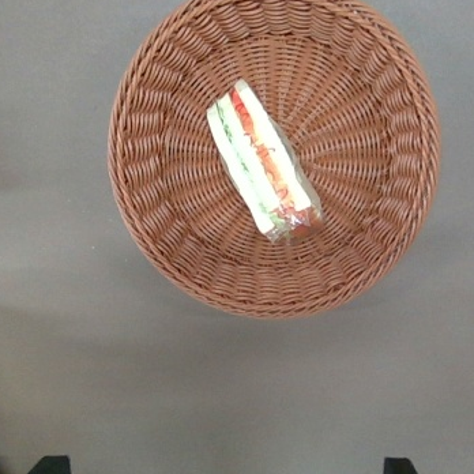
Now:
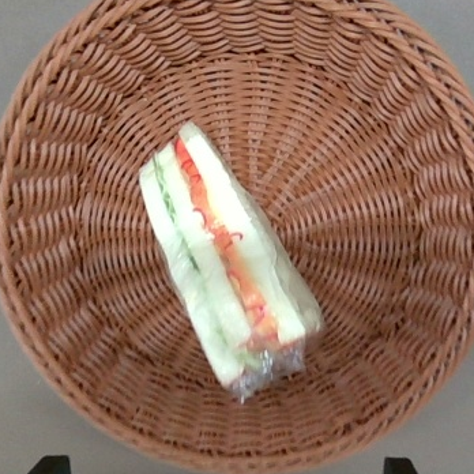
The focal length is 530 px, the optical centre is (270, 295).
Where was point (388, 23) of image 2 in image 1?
[370, 20]
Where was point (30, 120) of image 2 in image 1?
[142, 75]
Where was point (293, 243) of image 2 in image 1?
[305, 163]
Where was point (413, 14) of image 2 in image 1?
[391, 11]
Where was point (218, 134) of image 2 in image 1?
[259, 88]
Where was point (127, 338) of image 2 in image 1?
[190, 227]
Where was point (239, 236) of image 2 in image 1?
[272, 150]
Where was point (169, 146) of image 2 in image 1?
[227, 95]
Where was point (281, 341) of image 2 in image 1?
[296, 209]
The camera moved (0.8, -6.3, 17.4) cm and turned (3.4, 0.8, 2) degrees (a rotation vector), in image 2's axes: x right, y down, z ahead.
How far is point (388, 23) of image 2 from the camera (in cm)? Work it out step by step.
In image 1: (370, 20)
Lens distortion: small
With the camera's turn undone = (370, 20) rotated by (-3.4, -0.8, -2) degrees = (351, 56)
Disparity in x = 351 - 388 = -37 px
Pixels from centre = 351 - 270 = 81 px
Depth = (focal length * move right - pixels from centre * move ahead) / disparity = (530 * 0.8 - 81 * 17.4) / (-37) = (424 - 1409.4) / (-37) = -985.4 / (-37) = 26.6 cm
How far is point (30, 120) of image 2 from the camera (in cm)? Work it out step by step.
In image 1: (142, 75)
Lens distortion: small
With the camera's turn undone = (142, 75) rotated by (-3.4, -0.8, -2) degrees = (130, 115)
Disparity in x = 130 - 30 = 100 px
Pixels from centre = 130 - 270 = -140 px
Depth = (focal length * move right - pixels from centre * move ahead) / disparity = (530 * 0.8 - (-140) * 17.4) / 100 = (424 - (-2436)) / 100 = 2860 / 100 = 28.6 cm
